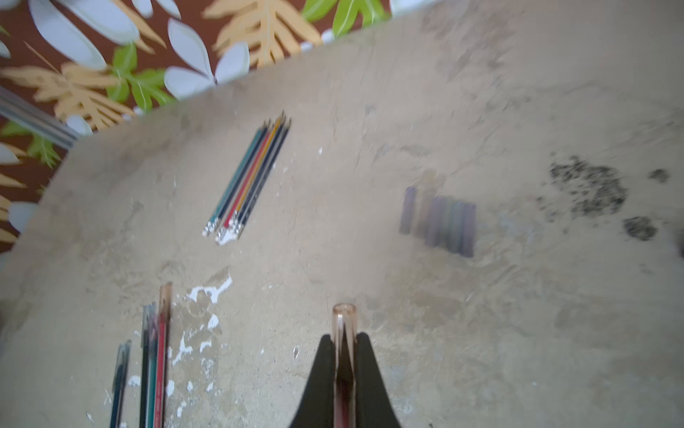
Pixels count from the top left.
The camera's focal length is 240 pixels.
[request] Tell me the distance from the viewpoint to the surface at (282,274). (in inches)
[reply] About 10.6 inches from the camera.
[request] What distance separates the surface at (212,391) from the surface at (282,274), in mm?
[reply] My estimate is 126 millimeters.
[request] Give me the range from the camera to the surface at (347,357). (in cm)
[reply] Roughly 8.2 centimeters from the viewpoint.
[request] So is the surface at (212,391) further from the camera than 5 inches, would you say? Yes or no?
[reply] Yes
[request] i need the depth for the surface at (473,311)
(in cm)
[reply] It's roughly 19.9 centimeters from the lens.
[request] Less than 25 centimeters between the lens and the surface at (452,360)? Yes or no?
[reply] Yes
